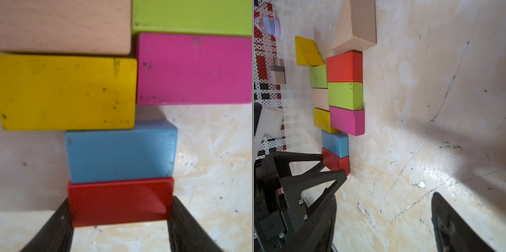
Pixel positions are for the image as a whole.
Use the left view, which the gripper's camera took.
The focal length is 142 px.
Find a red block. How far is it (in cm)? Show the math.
Location: (119, 209)
Opposite edges: (69, 204), (172, 200)
Size in the image = sqrt((172 - 69)^2 + (204 - 200)^2) = 103 px
Real size ≈ 6.0 cm
Depth = focal length * real size / size in the image = 142 * 6.0 / 103 = 8.3 cm
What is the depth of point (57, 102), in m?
0.062
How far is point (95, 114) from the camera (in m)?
0.066
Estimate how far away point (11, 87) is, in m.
0.059
